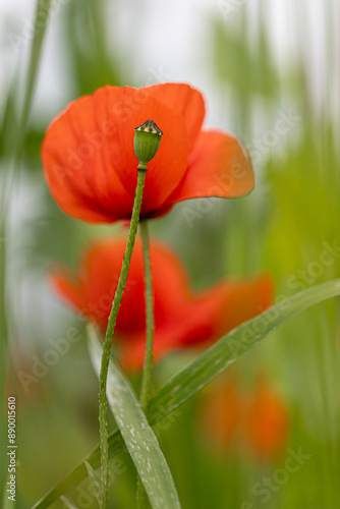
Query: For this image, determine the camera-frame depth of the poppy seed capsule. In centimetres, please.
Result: 24.3 cm
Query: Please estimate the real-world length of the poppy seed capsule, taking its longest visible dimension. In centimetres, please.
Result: 1.2 cm
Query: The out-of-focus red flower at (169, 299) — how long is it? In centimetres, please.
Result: 8.0 cm
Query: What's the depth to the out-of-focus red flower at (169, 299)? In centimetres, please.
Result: 42.3 cm
